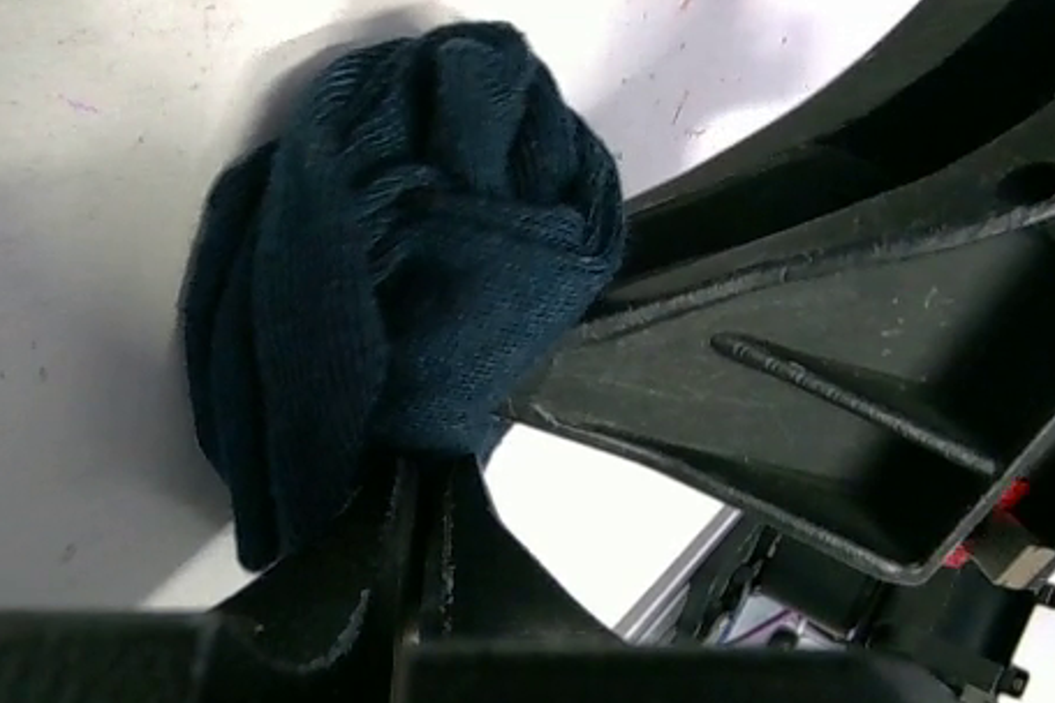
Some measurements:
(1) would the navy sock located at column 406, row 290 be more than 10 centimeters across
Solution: no
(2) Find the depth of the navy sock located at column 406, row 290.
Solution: Roughly 118 millimeters.
